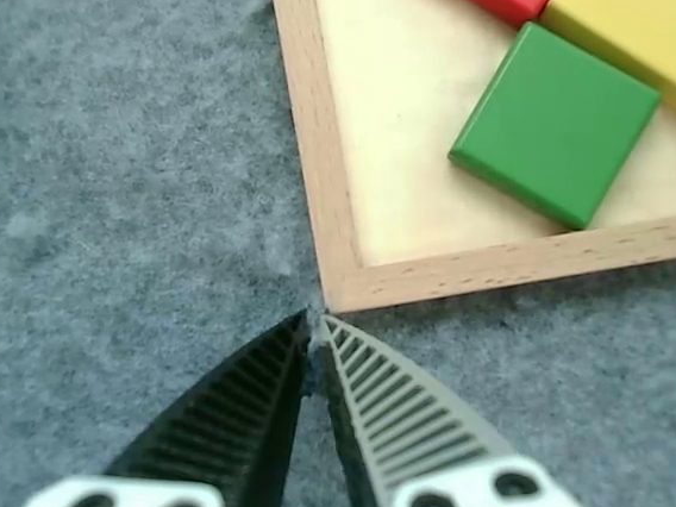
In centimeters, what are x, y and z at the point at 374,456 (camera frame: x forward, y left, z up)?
(8.4, -0.6, -3.2)

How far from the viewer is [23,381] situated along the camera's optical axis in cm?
13.7

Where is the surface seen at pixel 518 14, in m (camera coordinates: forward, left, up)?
(0.122, -0.041, 0.054)

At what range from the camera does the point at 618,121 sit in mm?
117

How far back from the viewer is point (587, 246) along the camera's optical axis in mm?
119

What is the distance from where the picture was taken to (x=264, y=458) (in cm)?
9.1

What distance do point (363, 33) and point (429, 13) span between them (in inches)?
0.65

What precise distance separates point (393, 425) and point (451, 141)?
70 mm

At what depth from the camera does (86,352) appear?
5.35 inches

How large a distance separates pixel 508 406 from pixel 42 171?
0.13 metres

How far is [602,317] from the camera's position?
12.6 cm

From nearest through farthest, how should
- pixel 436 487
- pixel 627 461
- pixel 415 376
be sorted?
pixel 436 487 → pixel 415 376 → pixel 627 461

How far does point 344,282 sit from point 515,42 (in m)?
0.07

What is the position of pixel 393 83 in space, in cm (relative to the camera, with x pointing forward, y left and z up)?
(13.0, -1.3, 4.1)

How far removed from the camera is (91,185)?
137 millimetres

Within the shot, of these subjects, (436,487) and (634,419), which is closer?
(436,487)

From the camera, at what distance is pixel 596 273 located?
12.7 centimetres

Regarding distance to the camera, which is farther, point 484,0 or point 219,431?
point 484,0

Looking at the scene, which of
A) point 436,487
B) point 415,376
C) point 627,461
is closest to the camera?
point 436,487

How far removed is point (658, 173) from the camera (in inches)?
4.89

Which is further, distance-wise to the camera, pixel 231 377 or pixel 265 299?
pixel 265 299

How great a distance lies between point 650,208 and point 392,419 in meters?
0.08
